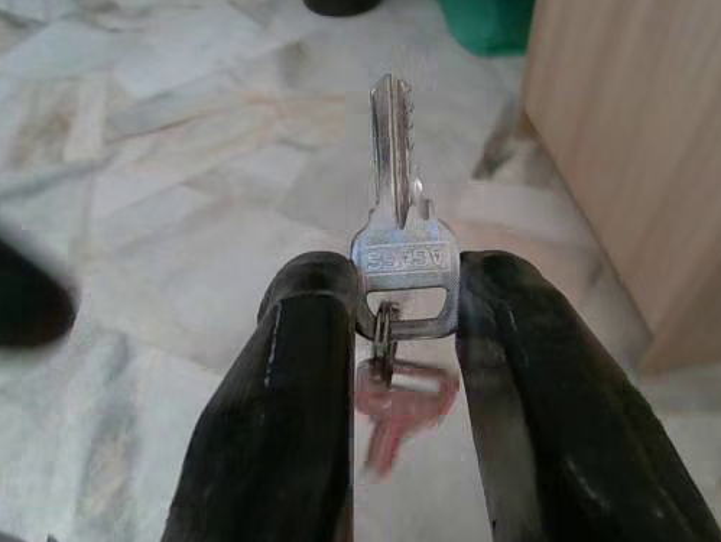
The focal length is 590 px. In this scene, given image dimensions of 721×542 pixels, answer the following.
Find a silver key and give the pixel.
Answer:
(392,181)

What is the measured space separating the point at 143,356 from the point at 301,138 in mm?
554

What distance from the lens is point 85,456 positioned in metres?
0.858

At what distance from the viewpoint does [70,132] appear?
1301 mm

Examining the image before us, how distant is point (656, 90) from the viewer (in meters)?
0.685

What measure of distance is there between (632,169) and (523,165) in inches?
14.61

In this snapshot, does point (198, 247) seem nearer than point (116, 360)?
No

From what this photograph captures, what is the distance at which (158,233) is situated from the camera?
43.33 inches

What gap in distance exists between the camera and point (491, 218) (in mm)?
1061

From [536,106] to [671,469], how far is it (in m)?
1.089

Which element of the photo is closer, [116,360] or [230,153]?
[116,360]

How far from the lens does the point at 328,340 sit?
71 mm

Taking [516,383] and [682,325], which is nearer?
[516,383]

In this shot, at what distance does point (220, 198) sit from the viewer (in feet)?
3.750

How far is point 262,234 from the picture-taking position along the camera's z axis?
107.8 centimetres

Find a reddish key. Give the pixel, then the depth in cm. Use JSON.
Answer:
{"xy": [400, 406], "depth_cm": 10.0}

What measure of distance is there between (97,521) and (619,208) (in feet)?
2.783

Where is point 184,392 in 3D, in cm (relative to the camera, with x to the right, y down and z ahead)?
(-26.7, 18.3, 90.2)

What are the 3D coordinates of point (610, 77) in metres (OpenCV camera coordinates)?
(0.353, -0.274, 0.786)
